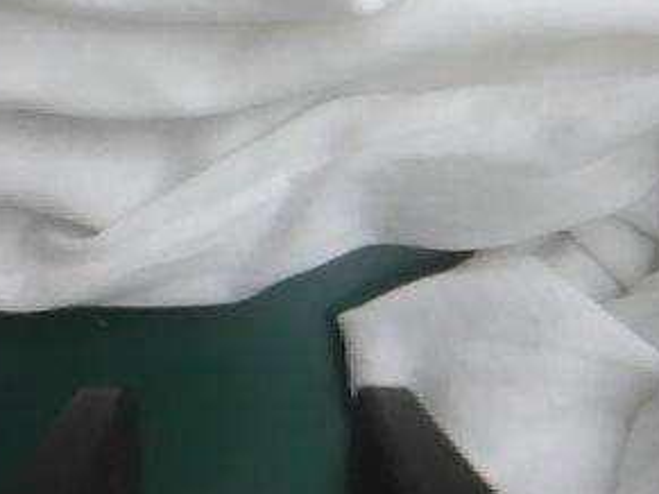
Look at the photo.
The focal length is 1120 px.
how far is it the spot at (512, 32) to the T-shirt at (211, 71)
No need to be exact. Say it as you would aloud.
Five centimetres

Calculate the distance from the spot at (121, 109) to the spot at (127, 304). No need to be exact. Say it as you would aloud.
Four centimetres

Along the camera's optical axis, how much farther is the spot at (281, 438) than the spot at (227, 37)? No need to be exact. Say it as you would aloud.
Three centimetres

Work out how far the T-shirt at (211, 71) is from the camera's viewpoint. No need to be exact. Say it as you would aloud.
Eighteen centimetres

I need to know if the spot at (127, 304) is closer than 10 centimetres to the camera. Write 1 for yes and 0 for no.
0

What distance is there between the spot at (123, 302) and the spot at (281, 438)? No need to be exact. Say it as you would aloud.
Four centimetres

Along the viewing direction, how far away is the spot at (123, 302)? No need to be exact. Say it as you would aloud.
Nineteen centimetres

